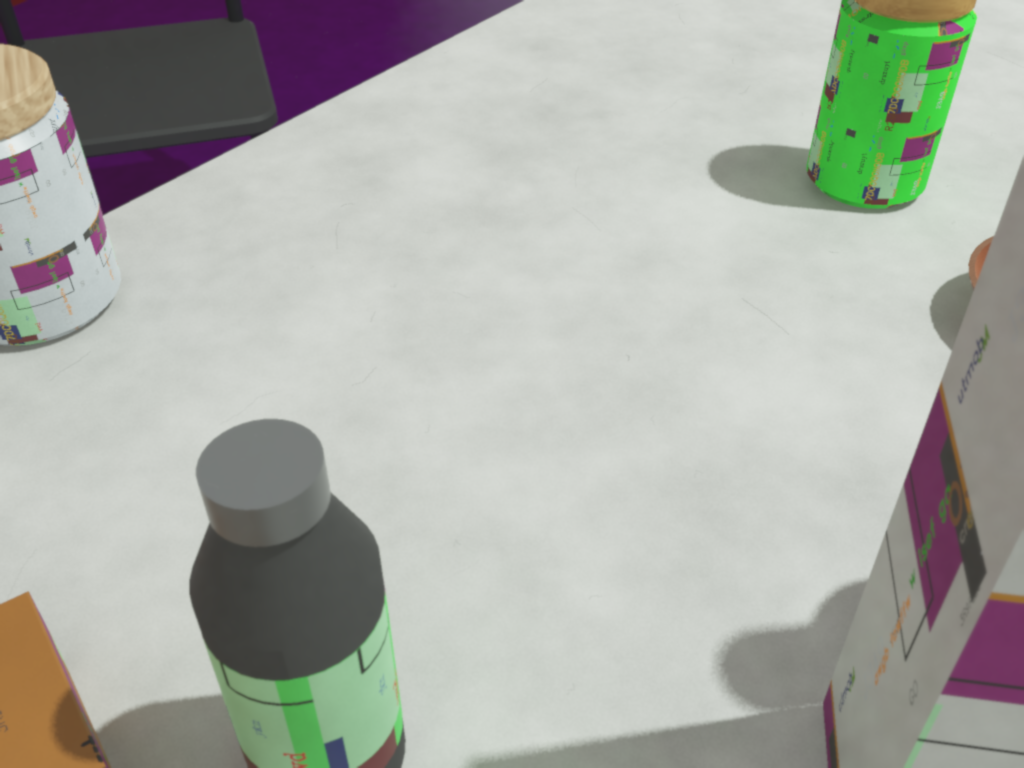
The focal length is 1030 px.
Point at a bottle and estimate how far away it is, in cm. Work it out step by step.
Position in the image: (293, 606)
Edges: (194, 612), (384, 585)
Apparent size = sqrt((384 - 194)^2 + (612 - 585)^2) = 192 px
True size ≈ 4.7 cm
Distance from the camera = focal length * true size / apparent size = 1030 * 4.7 / 192 = 25.2 cm
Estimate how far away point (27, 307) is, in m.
0.467
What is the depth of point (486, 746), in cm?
33.3
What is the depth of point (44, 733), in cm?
29.5
